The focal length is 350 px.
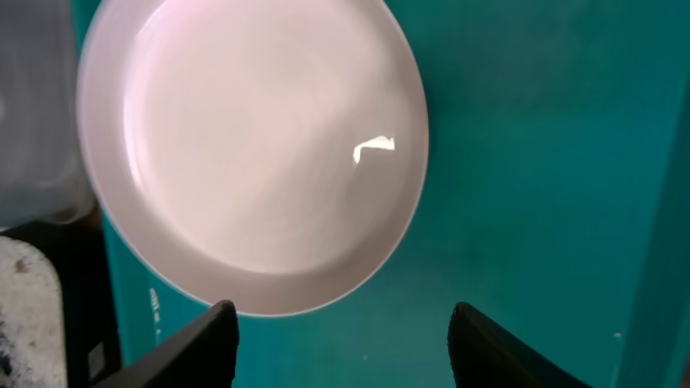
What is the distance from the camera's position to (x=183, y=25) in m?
0.17

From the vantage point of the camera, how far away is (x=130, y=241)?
7.79 inches

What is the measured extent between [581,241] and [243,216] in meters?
0.17

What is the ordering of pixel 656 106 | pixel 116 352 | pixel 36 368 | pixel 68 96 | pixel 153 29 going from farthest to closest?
pixel 36 368
pixel 116 352
pixel 68 96
pixel 153 29
pixel 656 106

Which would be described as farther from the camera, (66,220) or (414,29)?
(66,220)

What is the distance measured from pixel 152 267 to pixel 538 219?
20.5cm

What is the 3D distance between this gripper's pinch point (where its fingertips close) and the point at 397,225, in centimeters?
7.2

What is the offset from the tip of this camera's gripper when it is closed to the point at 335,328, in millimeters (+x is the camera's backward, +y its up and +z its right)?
(-105, -43, -3)

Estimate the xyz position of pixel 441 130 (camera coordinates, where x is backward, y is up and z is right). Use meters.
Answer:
(-0.164, 0.029, 0.047)

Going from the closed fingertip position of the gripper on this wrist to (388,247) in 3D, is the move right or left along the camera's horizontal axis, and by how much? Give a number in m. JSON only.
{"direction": "right", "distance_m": 0.022}

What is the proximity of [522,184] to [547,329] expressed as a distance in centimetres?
7.5

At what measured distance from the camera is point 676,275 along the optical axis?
0.478 ft

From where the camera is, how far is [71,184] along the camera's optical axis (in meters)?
0.22

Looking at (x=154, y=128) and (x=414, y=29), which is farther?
(x=154, y=128)

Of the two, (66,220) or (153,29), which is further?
(66,220)

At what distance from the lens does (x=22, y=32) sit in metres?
0.19

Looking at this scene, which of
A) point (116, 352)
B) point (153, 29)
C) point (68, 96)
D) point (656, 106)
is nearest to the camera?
point (656, 106)

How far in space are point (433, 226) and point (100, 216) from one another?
21.0 cm

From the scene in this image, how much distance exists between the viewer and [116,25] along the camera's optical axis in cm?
17.4

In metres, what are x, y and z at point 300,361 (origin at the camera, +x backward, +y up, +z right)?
(-0.211, -0.103, -0.025)

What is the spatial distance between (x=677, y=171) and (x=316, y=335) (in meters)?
0.19

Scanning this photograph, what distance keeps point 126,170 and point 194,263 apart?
0.07 m

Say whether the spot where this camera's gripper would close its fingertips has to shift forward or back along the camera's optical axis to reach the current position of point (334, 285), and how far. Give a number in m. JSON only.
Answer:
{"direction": "forward", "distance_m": 0.082}

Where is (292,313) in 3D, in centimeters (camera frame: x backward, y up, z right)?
(-18.0, -6.2, -2.5)

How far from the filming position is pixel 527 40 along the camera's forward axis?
14.8cm

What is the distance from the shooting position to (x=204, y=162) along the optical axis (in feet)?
0.63

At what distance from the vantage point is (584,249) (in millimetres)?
161
